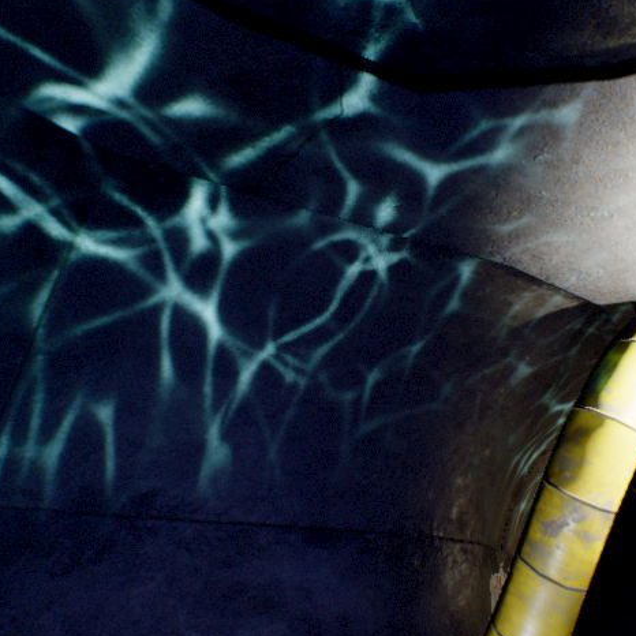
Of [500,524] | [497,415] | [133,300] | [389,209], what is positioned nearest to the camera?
[389,209]

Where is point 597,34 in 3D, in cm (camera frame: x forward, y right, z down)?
(175, 112, -113)

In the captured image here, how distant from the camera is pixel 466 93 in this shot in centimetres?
192

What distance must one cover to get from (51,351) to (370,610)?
9.54ft

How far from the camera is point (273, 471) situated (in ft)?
10.8

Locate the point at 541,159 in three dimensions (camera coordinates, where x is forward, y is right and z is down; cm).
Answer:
(217, 112, -79)

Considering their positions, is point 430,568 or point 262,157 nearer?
point 262,157

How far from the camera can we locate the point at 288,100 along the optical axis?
78.8 inches

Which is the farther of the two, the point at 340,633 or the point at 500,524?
the point at 500,524

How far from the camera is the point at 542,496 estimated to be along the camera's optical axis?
8.45 ft

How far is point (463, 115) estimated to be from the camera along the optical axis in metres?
2.00

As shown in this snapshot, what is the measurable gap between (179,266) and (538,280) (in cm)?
252

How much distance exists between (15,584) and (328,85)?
10.7 ft

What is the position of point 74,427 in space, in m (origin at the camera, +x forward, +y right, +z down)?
(2.94, -1.60, 0.73)

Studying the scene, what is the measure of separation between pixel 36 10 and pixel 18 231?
1.23 metres

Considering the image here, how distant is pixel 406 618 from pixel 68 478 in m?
2.66

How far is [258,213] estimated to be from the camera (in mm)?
2696

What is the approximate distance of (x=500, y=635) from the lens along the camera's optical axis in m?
2.53

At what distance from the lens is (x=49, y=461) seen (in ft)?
9.45

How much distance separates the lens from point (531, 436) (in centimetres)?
454

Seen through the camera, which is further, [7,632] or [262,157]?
[7,632]

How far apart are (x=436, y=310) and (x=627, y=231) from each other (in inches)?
50.0

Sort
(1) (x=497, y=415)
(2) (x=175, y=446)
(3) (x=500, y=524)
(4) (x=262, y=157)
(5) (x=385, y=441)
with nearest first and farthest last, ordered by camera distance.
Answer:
(4) (x=262, y=157) → (2) (x=175, y=446) → (5) (x=385, y=441) → (1) (x=497, y=415) → (3) (x=500, y=524)
